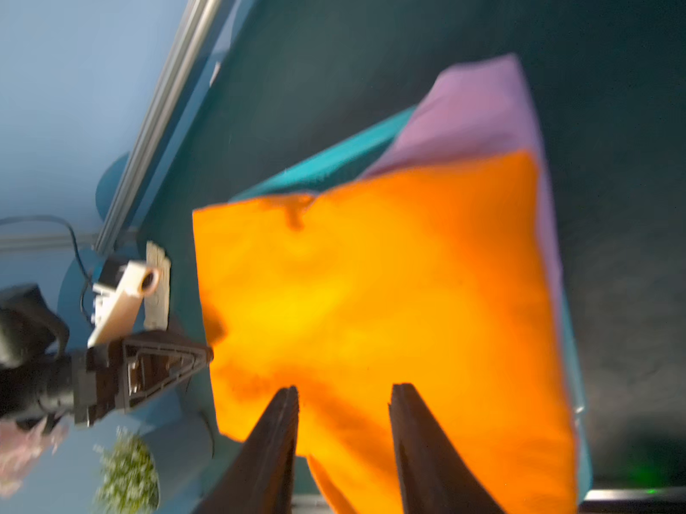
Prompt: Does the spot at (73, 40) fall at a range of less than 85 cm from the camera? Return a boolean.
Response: true

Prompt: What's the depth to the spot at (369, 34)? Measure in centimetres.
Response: approximately 34.2 cm

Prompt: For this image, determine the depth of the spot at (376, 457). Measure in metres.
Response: approximately 0.209 m

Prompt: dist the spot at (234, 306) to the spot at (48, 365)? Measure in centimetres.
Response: approximately 17.9 cm

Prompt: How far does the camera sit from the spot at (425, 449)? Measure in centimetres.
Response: approximately 6.9 cm

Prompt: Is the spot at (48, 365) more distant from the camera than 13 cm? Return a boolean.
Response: true

